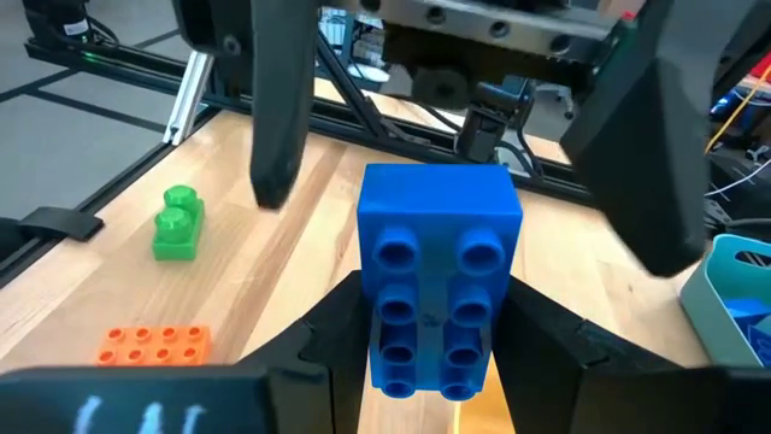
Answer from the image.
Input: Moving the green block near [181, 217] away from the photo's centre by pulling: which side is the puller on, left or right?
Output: Left.
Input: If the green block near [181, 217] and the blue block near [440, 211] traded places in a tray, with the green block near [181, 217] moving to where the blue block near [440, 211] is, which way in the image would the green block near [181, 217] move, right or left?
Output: Right.
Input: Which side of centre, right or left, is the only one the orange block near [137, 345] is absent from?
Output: Right.
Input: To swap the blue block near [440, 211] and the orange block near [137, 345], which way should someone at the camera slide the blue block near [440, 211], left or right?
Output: Left.
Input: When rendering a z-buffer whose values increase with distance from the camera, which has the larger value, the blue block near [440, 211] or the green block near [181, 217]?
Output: The green block.
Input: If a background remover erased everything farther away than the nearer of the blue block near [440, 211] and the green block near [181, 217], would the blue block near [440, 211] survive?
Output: Yes.
